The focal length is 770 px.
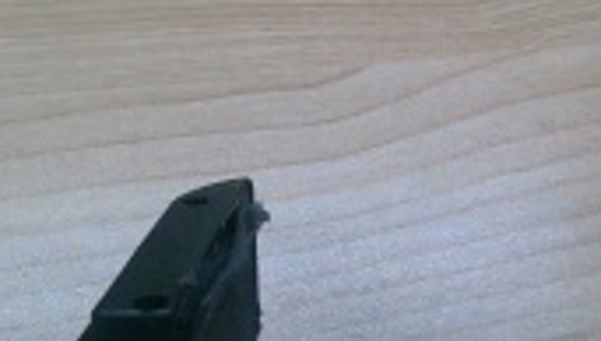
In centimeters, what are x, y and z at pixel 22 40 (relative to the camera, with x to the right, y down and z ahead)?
(-5.8, -2.7, 16.6)

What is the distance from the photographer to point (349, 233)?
0.474 ft

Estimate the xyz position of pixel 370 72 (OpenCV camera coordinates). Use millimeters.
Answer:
(16, -21, 166)

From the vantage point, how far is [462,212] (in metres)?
0.15

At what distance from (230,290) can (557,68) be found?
0.11 meters

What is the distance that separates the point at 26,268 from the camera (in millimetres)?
139

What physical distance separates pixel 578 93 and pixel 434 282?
5.9 centimetres

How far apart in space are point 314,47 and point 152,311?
0.350 ft

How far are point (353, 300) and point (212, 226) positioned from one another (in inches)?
2.21

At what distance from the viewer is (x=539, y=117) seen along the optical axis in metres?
0.16

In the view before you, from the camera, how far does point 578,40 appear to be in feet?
0.57

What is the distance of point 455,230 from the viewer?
0.15 meters

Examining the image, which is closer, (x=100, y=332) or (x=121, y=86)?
(x=100, y=332)

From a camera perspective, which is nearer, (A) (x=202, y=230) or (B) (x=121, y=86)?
(A) (x=202, y=230)

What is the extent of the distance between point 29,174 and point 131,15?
1.72 inches

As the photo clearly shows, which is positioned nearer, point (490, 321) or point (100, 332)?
point (100, 332)

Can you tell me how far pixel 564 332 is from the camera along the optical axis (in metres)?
0.14

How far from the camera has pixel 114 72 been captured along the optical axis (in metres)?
0.16

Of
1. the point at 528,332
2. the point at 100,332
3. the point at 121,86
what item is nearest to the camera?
the point at 100,332

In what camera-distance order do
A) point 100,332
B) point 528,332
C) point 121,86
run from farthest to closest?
point 121,86, point 528,332, point 100,332

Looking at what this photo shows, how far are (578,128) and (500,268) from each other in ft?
0.13

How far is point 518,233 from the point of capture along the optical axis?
0.478 ft

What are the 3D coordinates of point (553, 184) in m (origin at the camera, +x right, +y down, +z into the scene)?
(0.052, 0.003, 0.152)
